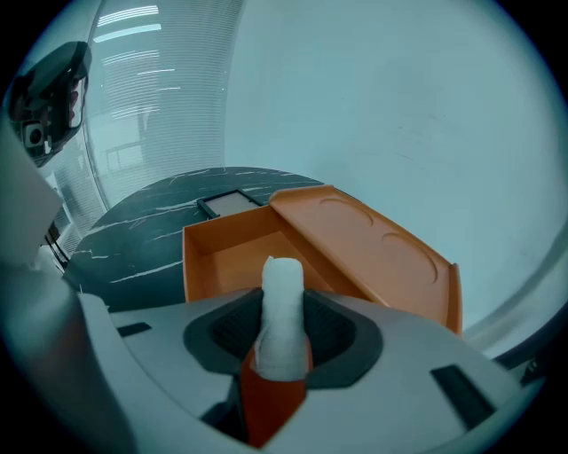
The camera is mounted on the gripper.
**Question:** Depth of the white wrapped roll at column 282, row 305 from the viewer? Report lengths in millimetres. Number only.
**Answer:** 91

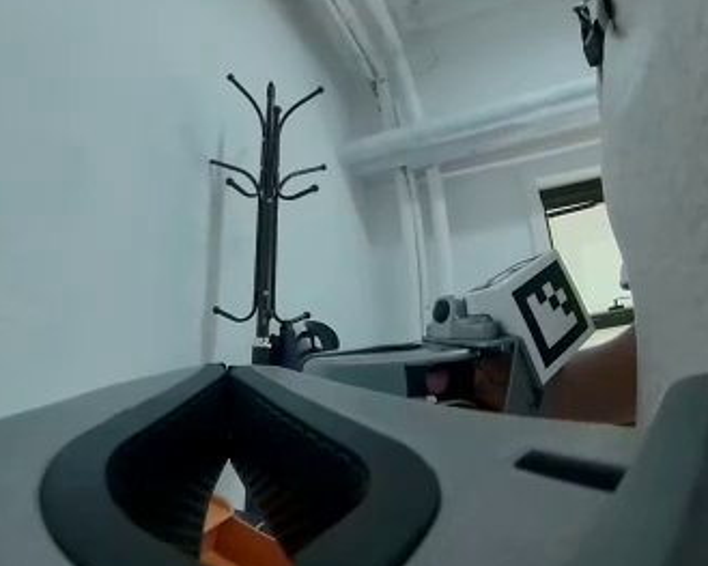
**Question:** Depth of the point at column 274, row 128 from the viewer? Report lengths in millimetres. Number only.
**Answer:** 852

